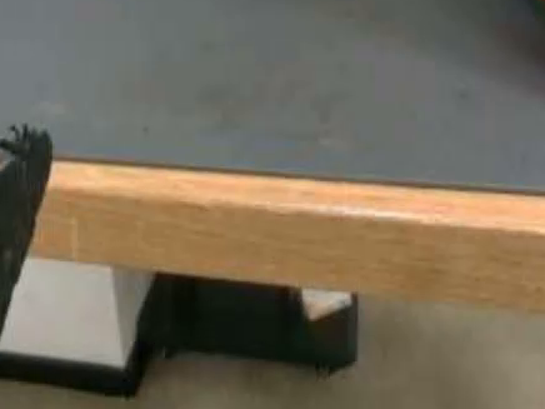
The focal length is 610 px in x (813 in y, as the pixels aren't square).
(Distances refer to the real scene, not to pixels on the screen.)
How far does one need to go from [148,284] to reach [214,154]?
3.642ft

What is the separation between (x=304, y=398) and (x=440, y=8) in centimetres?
94.7

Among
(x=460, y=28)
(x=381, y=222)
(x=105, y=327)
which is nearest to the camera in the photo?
(x=381, y=222)

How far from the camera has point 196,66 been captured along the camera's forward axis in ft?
0.899

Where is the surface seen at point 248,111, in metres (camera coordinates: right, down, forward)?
(-0.010, -0.029, 0.243)

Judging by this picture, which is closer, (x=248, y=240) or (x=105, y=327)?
(x=248, y=240)

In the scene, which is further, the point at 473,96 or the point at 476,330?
the point at 476,330

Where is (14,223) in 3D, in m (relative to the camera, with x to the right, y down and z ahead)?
(-0.048, 0.002, 0.111)

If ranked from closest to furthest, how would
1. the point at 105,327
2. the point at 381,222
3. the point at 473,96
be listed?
the point at 381,222
the point at 473,96
the point at 105,327

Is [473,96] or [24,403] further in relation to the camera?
[24,403]

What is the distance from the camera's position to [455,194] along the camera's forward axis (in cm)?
20.2

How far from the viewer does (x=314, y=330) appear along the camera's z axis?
4.045 feet

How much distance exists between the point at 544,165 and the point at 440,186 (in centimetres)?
3.7

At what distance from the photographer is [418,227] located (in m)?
0.197

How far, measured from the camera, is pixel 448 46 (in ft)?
0.920

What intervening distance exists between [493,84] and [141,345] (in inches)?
42.68

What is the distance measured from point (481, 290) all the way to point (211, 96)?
12.0 centimetres

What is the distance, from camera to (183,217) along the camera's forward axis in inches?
8.31

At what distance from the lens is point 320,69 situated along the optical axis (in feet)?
0.877

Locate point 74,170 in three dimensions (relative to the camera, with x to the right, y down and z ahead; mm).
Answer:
(-72, -10, 219)

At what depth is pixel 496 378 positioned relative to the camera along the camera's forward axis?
3.988ft

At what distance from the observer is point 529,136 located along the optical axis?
222 millimetres

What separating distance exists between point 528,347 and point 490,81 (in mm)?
1134
